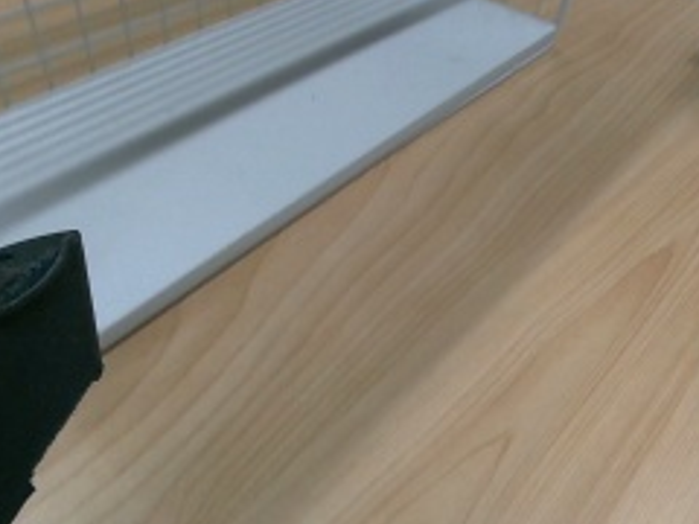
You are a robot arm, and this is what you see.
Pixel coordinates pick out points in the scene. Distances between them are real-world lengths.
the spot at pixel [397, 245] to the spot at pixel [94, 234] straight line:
133 mm
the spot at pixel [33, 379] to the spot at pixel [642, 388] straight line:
234 mm
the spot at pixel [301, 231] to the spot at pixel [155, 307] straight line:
77 mm
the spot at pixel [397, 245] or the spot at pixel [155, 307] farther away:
The spot at pixel [397, 245]
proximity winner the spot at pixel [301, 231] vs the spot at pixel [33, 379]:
The spot at pixel [33, 379]
